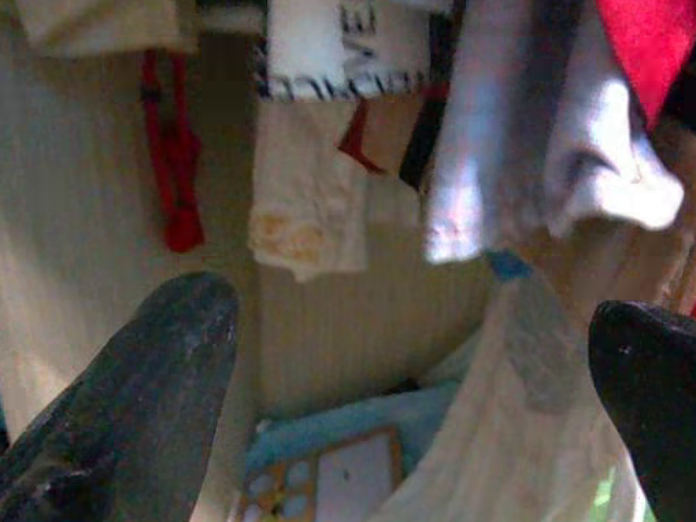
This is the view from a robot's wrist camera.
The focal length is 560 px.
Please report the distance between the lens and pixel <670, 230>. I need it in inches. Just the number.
6.8
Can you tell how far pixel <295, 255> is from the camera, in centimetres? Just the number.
45.6
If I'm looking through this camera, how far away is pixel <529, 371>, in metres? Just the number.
0.450
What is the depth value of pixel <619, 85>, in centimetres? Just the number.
13.5
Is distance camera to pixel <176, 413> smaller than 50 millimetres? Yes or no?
no
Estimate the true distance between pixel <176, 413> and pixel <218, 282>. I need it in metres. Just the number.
0.024
